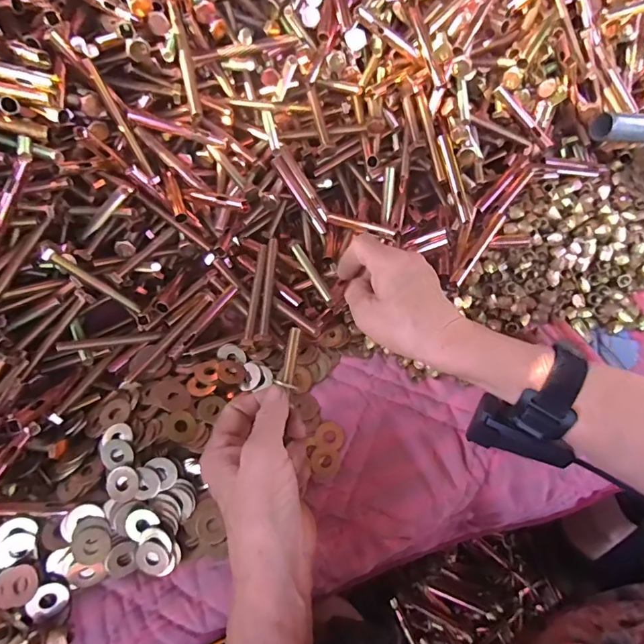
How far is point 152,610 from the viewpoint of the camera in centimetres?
31.2

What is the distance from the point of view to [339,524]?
1.106 ft

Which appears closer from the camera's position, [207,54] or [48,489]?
[48,489]

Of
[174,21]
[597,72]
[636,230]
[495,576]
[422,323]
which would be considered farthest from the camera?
[495,576]

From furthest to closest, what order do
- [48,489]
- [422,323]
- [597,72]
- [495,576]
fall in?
[495,576] → [597,72] → [48,489] → [422,323]

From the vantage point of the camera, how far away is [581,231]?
41.2 cm

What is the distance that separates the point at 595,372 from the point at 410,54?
32.9 cm

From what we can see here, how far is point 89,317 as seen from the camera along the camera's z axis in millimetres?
445

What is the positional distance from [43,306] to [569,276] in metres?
0.48

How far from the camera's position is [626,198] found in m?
0.46

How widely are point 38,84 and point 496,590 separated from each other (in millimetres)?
804

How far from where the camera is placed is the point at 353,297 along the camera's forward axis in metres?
0.36

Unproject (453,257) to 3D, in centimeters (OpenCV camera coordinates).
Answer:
(12.3, -6.0, 41.2)

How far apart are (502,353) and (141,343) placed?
300mm

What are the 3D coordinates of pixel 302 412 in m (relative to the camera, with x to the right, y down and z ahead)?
(-0.017, 0.078, 0.385)

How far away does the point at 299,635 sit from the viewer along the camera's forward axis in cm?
25.1

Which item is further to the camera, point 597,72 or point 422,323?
point 597,72

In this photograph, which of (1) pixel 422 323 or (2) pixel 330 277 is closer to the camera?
(1) pixel 422 323

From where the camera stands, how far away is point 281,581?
0.815ft

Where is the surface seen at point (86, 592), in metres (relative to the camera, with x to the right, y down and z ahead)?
(-0.167, 0.193, 0.321)

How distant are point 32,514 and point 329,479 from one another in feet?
0.70

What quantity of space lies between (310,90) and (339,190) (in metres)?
0.10

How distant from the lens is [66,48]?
0.37 m
